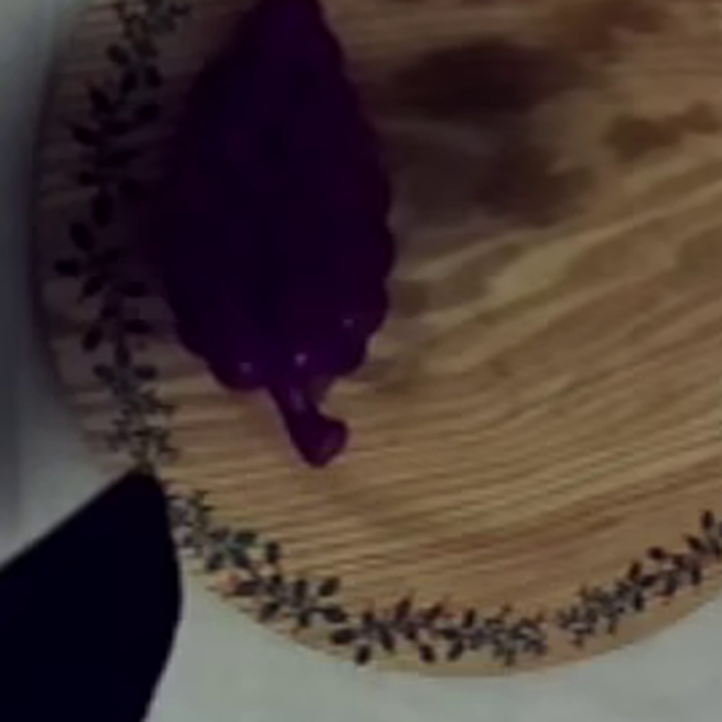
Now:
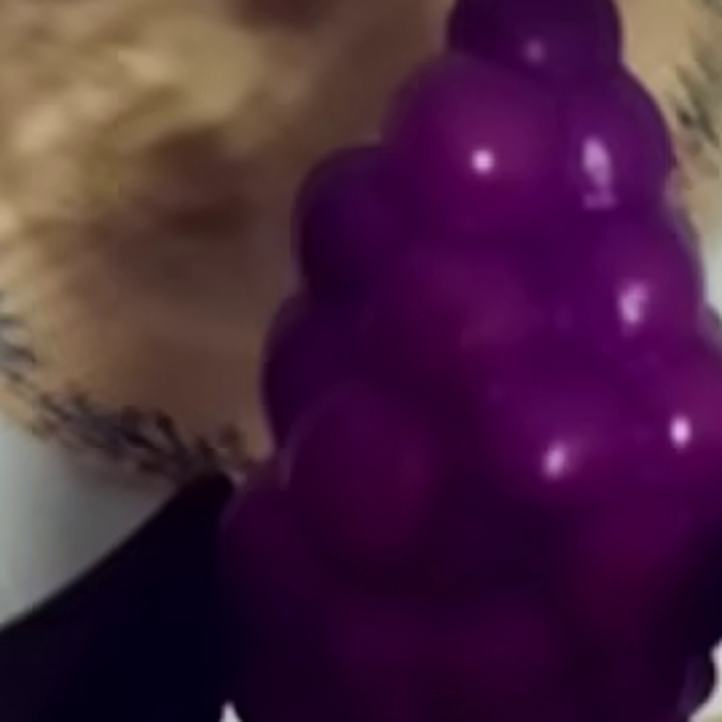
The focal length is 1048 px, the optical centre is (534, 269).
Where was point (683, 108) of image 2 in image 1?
out of view
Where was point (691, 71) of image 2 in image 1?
out of view
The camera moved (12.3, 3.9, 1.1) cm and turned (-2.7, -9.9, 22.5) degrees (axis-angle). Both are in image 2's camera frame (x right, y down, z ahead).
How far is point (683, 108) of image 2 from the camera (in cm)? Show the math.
Same point in image 1: out of view, so can't triangulate
Depth by eye ≈ 33.9 cm
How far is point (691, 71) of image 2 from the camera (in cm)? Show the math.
Same point in image 1: out of view, so can't triangulate
Depth by eye ≈ 33.9 cm
